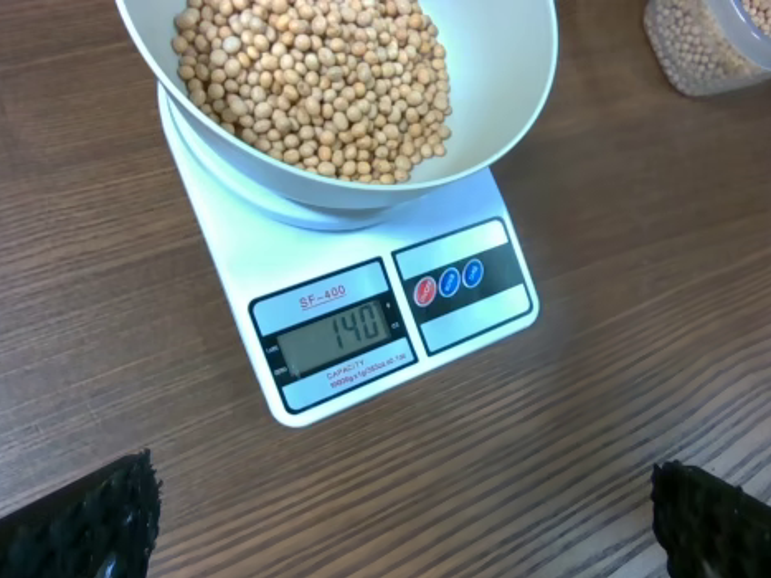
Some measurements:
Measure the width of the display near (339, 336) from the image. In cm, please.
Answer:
about 2.0 cm
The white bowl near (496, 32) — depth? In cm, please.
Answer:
about 25.1 cm
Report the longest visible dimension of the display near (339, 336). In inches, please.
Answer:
about 2.0 in
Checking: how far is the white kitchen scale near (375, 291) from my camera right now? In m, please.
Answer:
about 0.263 m
